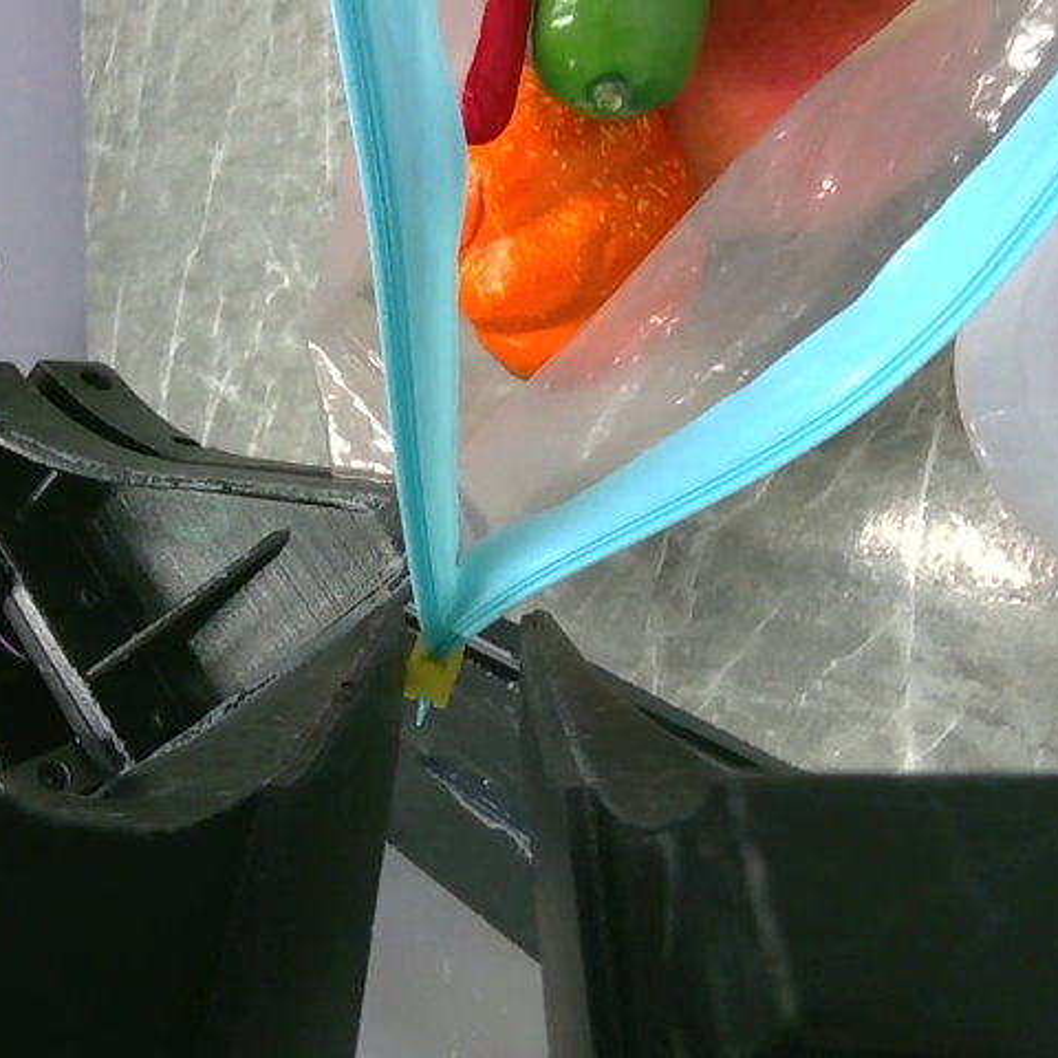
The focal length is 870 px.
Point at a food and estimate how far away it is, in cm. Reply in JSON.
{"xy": [611, 56], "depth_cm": 13.6}
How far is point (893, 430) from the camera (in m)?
0.24
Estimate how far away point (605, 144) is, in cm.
15.4
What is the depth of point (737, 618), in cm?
28.8
